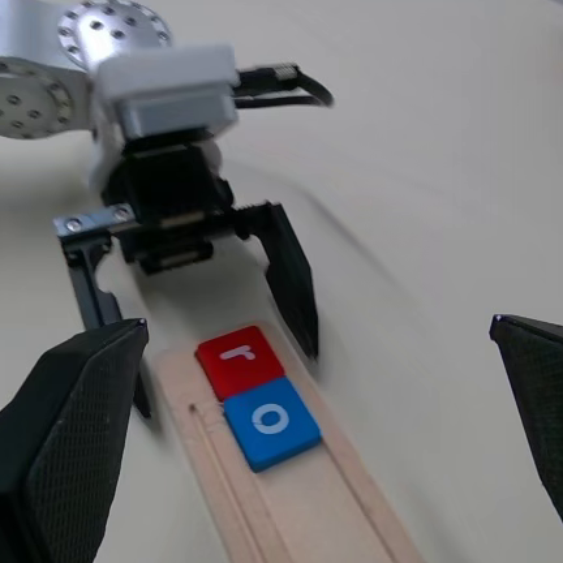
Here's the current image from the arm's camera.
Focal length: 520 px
How wide does the hand have to open to take the blue tile? Report lengths in m. -> 0.030m.
